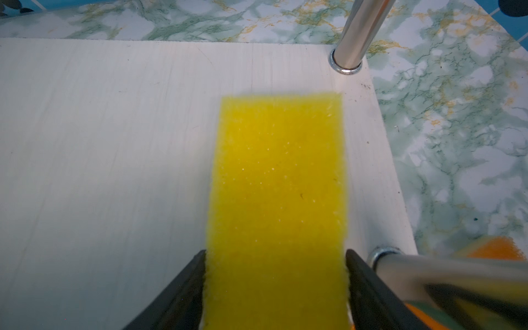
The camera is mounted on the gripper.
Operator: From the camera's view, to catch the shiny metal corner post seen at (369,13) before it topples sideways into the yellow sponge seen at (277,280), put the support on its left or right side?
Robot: left
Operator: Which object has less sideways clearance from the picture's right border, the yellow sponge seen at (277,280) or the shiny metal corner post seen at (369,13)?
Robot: the shiny metal corner post
